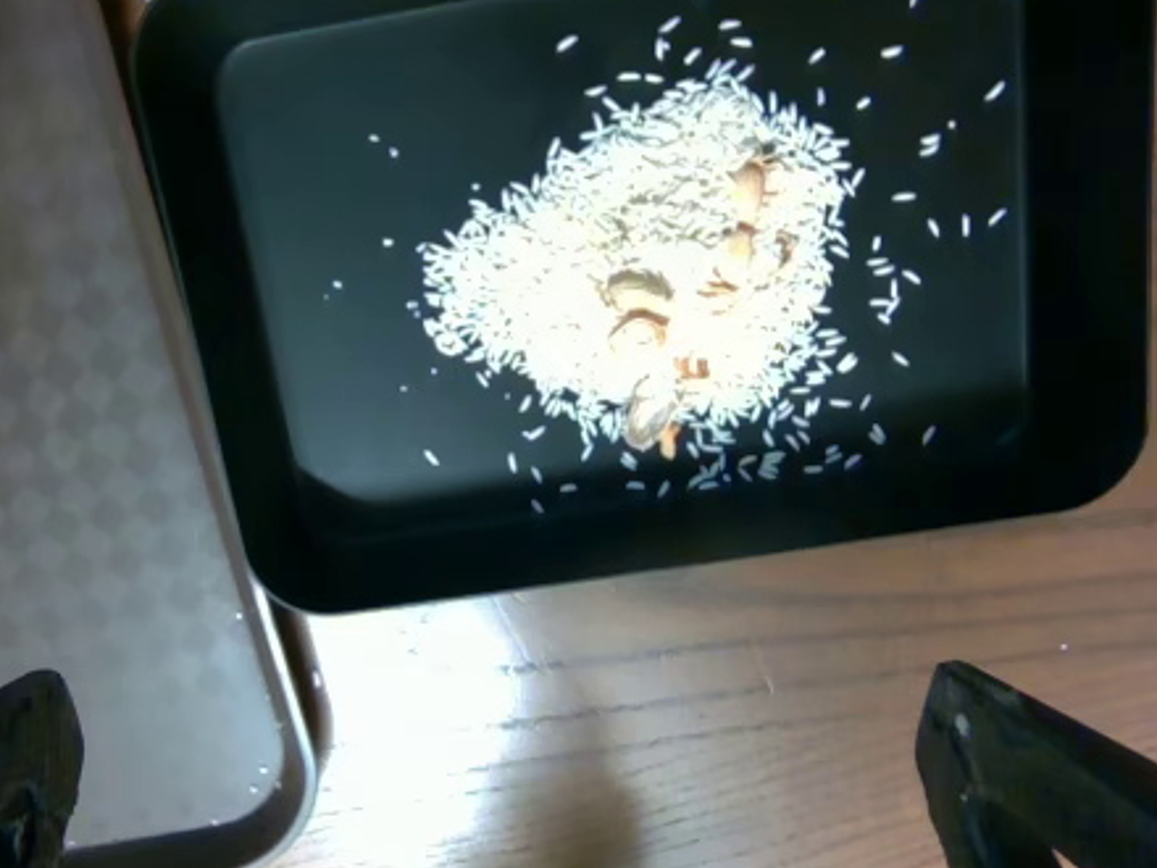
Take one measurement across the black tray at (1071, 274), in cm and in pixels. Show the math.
Real size ≈ 28.5 cm
Opposite edges: (177, 288), (1147, 288)
Size in pixels = 1147 − 177 = 970 px
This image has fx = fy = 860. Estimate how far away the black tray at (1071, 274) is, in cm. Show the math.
Depth = focal length × real size ÷ size in pixels = 860 × 28.5 ÷ 970 = 25.3 cm
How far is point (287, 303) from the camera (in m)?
0.284
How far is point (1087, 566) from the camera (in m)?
0.305
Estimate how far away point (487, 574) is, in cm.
28.4
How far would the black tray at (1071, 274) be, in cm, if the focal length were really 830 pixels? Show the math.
Depth = focal length × real size ÷ size in pixels = 830 × 28.5 ÷ 970 = 24.4 cm
